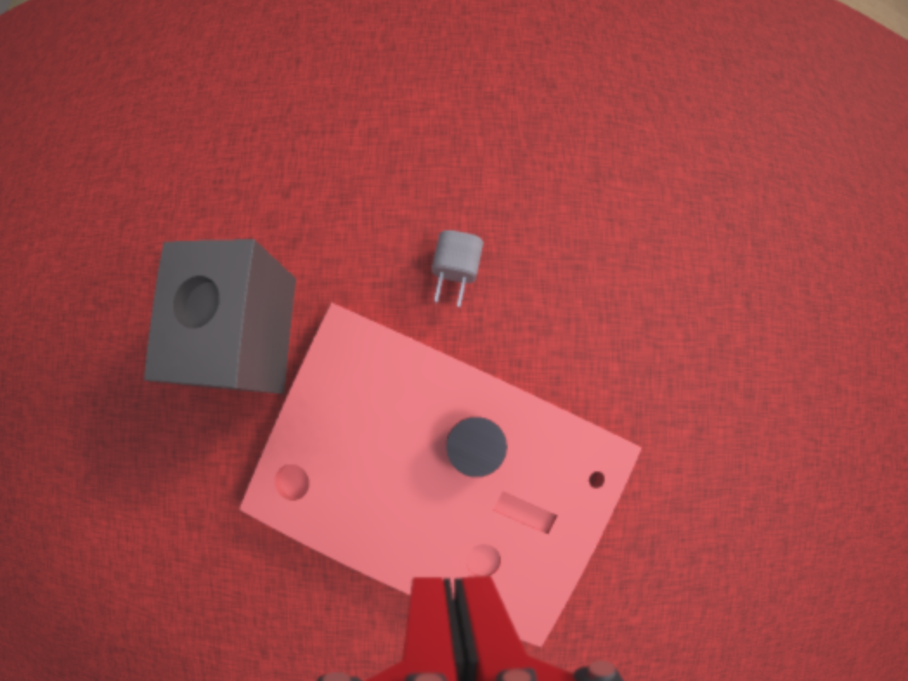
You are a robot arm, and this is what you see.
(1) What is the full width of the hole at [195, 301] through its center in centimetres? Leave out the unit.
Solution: 2.6
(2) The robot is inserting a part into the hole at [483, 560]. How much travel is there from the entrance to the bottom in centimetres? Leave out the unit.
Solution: 0.4
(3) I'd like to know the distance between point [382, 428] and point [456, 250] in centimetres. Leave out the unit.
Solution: 10.4
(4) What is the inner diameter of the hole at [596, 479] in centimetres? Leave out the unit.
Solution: 1.0
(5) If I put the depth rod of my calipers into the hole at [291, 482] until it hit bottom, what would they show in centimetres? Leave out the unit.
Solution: 0.9
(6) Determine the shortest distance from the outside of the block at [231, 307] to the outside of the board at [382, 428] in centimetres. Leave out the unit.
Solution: 0.7
